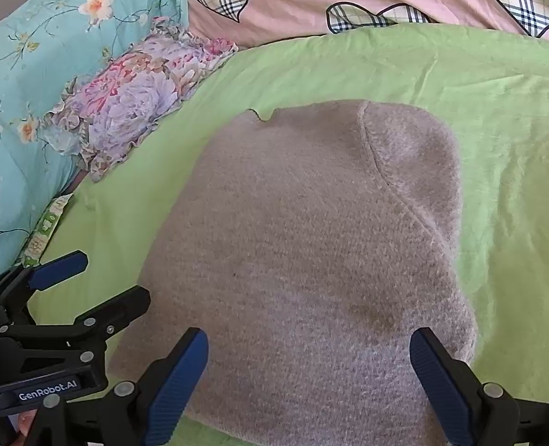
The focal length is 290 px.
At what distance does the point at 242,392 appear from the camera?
12.5cm

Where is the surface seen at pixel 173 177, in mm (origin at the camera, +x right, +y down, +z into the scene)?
(-141, -64, 377)

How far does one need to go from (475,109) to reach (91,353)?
0.39 m

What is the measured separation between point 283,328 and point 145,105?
0.57m

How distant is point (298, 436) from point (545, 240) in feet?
0.69

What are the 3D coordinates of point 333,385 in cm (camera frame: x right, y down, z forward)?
(2.6, 7.5, 11.5)

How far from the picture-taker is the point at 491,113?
0.781ft

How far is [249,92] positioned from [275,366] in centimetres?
42.2

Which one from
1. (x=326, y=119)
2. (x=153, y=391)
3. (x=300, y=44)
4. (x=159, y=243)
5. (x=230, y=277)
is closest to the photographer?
(x=153, y=391)

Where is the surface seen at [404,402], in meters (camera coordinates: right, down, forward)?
(0.058, 0.082, 0.101)

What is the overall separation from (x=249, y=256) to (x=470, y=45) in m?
0.45

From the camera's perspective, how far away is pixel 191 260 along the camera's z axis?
171 millimetres

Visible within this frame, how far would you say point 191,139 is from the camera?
429mm

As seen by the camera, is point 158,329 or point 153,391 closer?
point 153,391

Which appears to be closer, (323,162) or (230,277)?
(230,277)

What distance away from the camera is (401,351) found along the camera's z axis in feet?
0.37

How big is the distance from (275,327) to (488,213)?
0.18 meters

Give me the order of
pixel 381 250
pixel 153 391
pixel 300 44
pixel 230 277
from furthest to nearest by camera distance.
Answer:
pixel 300 44
pixel 230 277
pixel 381 250
pixel 153 391

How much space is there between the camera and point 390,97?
11.97 inches

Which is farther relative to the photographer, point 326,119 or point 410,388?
point 326,119

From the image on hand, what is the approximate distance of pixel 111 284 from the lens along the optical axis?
277 millimetres

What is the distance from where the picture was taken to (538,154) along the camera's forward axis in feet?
0.61

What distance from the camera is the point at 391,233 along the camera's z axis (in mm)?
134
